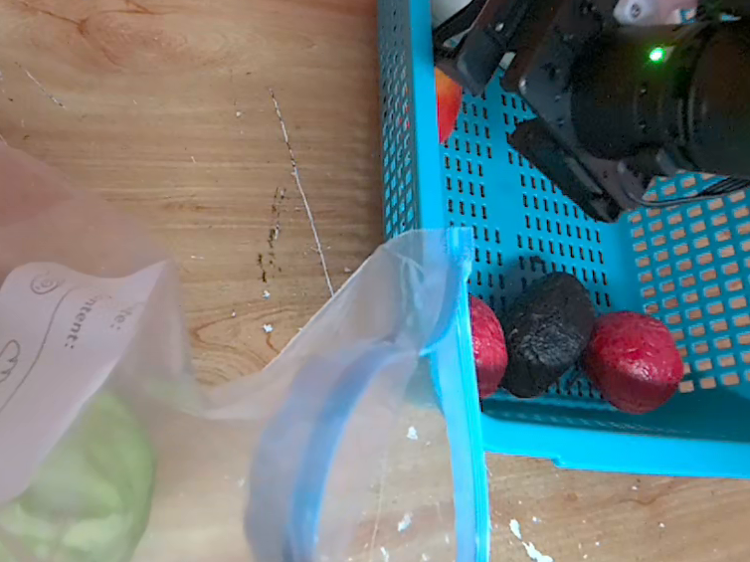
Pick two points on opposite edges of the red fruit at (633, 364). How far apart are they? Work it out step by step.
True size ≈ 5.5 cm
Opposite edges: (617, 407), (652, 317)
Size in pixels = √((652 - 617)² + (407 - 317)²) = 97 px
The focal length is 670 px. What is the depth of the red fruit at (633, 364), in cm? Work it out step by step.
Distance = focal length · true size / size in pixels = 670 · 5.5 / 97 = 38.0 cm
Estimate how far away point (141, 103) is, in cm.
39.2
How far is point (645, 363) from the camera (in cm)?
39.9
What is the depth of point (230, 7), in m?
0.440
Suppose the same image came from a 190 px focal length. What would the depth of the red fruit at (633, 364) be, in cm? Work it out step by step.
Distance = focal length · true size / size in pixels = 190 · 5.5 / 97 = 10.8 cm
